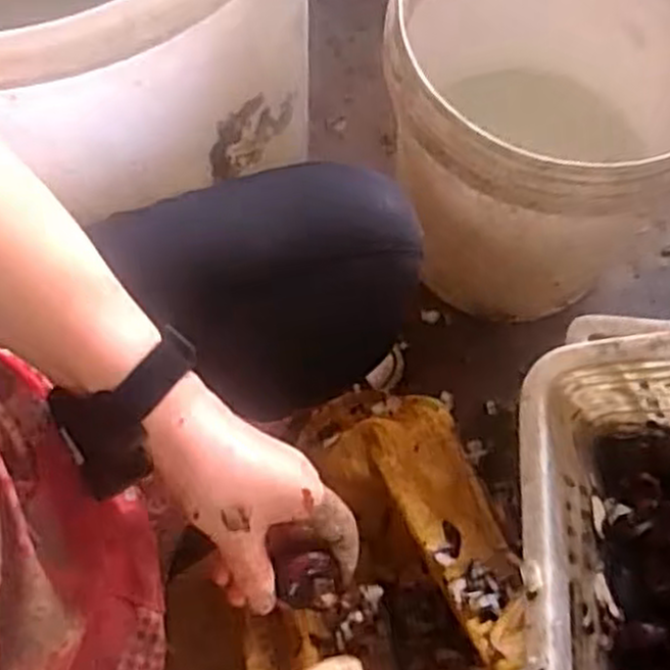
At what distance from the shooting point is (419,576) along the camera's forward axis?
2.522 feet

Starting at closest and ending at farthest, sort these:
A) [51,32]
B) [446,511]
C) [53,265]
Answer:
[53,265] < [51,32] < [446,511]

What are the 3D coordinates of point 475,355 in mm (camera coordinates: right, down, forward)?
(163, 24, 927)

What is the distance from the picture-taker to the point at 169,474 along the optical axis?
41.9 cm

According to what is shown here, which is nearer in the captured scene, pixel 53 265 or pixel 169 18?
pixel 53 265

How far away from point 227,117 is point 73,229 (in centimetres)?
31.0

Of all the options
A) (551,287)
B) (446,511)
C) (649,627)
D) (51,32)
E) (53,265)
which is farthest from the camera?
(551,287)

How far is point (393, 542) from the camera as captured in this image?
0.775 m

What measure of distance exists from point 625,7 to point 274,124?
0.372 meters

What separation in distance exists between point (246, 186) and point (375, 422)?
10.04 inches

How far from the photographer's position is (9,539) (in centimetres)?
40.4

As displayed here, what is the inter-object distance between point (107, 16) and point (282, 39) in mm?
226

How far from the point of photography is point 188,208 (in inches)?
21.24

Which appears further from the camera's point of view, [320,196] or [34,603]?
[320,196]

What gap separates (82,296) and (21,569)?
5.50 inches

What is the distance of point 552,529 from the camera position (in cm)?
46.7

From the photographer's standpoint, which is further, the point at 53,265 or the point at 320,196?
the point at 320,196

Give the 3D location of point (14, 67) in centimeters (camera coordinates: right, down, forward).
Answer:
(-19.9, -16.6, 50.4)

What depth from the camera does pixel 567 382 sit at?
1.640 feet

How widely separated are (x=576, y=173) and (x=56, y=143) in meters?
0.393

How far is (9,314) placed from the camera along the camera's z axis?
0.396 m

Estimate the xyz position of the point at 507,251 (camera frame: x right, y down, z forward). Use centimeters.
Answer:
(17.0, -8.2, 78.9)

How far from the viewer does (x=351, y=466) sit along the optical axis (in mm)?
696
